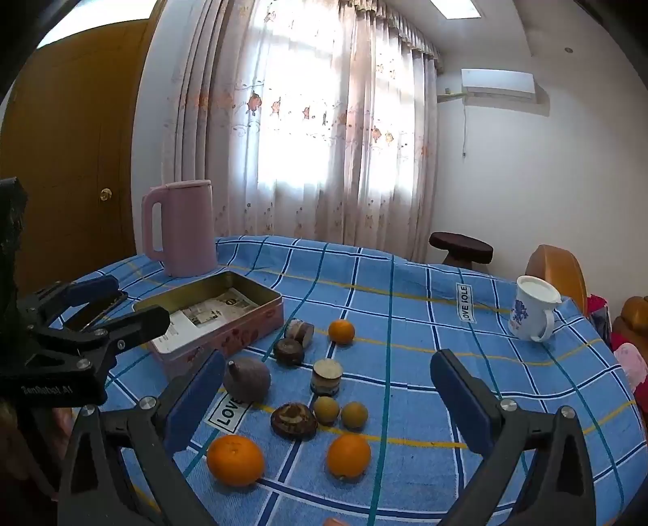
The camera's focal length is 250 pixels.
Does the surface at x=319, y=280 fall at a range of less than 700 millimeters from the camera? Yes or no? Yes.
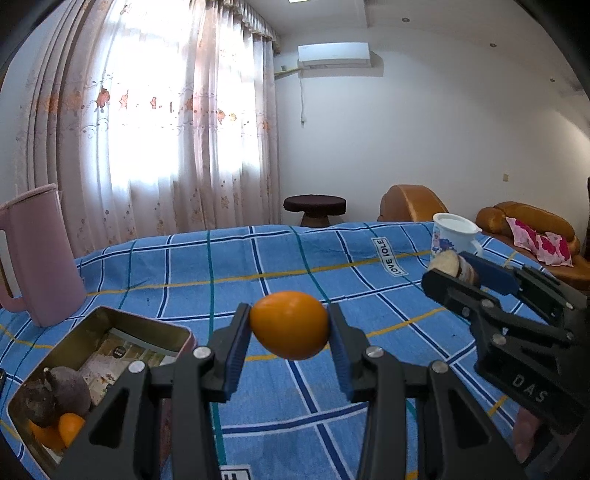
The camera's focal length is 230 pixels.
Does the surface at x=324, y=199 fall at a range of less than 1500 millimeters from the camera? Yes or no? No.
